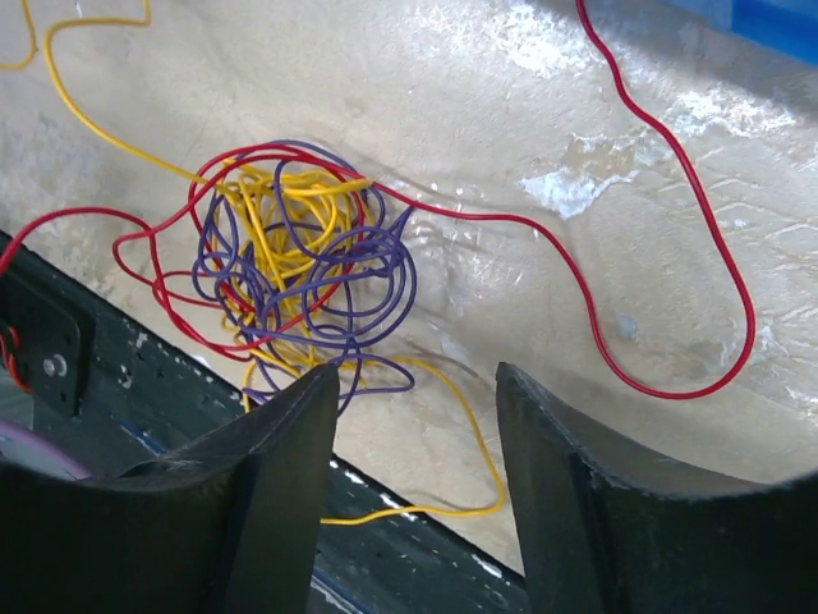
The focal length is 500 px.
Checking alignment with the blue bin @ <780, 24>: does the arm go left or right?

Right

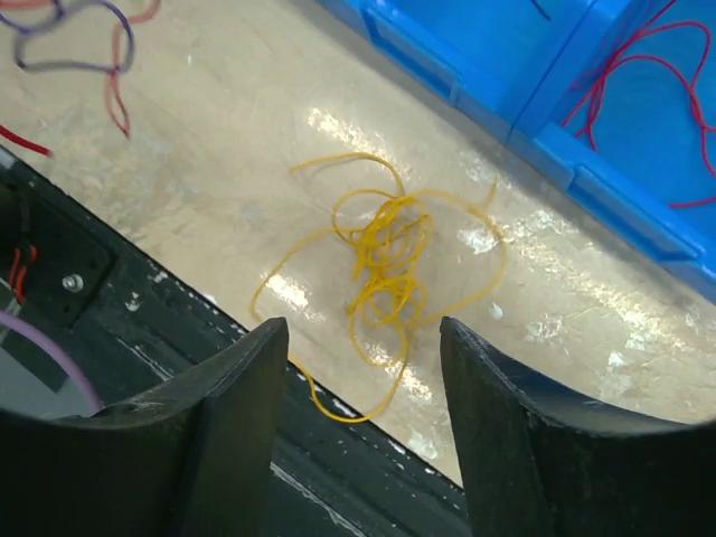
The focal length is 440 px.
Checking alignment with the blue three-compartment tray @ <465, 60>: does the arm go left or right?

Right

